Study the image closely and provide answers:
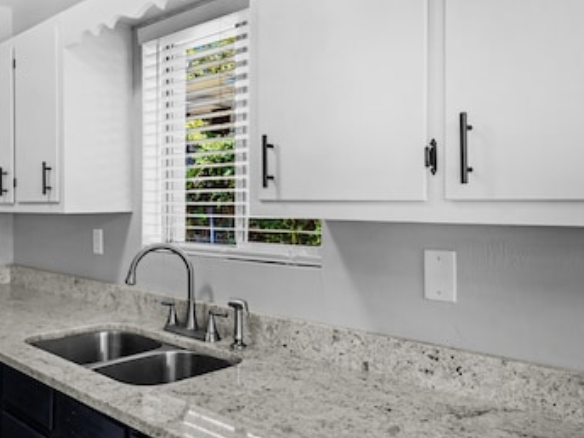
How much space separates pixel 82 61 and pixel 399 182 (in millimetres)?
1667

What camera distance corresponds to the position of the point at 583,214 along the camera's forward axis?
1.12 meters

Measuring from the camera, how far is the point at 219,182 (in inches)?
91.4

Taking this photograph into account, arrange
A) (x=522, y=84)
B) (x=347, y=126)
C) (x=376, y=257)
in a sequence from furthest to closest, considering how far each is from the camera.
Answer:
(x=376, y=257)
(x=347, y=126)
(x=522, y=84)

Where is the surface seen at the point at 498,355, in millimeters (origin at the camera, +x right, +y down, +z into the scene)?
(488, 329, 1557)

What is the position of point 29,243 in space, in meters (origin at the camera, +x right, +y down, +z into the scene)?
(-1.48, 0.14, 3.22)

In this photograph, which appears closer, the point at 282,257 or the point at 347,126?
the point at 347,126

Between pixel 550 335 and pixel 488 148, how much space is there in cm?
53

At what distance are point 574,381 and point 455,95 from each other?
27.2 inches

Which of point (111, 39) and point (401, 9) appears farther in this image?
point (111, 39)

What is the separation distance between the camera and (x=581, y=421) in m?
1.42

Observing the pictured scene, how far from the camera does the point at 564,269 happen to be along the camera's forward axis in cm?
146

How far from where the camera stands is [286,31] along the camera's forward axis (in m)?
1.51

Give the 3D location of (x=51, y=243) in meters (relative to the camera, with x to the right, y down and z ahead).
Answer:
(-1.28, 0.13, 3.06)

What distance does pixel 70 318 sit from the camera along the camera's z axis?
2384 millimetres

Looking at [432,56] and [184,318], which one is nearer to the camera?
[432,56]

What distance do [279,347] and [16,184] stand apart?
1.52m

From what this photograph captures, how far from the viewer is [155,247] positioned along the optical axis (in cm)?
229

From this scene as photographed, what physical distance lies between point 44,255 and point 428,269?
2227mm

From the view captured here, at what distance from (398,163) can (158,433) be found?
782 millimetres

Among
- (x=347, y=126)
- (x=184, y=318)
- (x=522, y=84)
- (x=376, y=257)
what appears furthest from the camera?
(x=184, y=318)

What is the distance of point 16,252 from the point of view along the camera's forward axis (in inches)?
131

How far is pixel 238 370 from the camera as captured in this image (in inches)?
68.4
